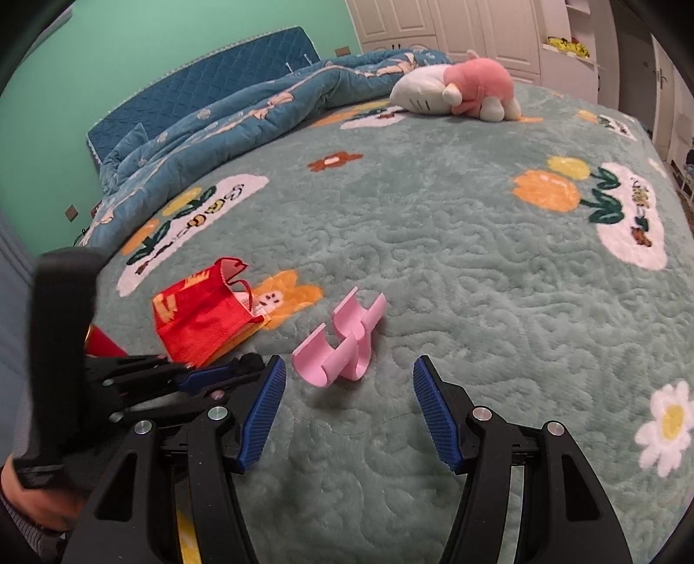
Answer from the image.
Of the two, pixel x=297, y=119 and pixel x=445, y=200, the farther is pixel x=297, y=119.
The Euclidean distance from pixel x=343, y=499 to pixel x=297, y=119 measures 784 millimetres.
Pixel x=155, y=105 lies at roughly 1044 millimetres from the camera.
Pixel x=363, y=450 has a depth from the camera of 132 millimetres.
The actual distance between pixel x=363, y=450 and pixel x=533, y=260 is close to 180 millimetres.
